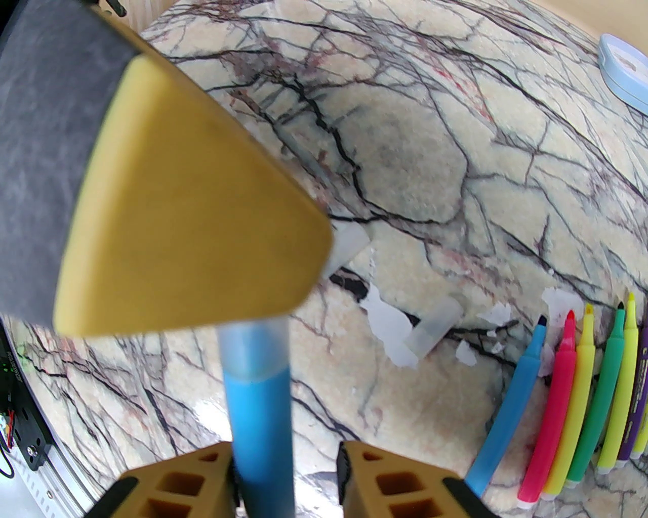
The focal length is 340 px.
Relative to the slim blue marker seen at column 260, row 420, how far back does pixel column 416, row 256 sit, in inches? Answer: around 5.0 inches
how far is pixel column 416, row 256 from the slim blue marker seen at column 260, row 420 in real life
(Unit: inches) Answer: around 6.0 inches
I need to know: is pixel column 364, row 41 nearer the camera than pixel column 320, row 347 is? Answer: no
Compared with pixel column 525, row 499, is pixel column 357, row 148 closer to the camera? Answer: no
Would you say pixel column 381, row 502 is behind pixel column 390, row 222, depth-wise, from the camera's view? Answer: no
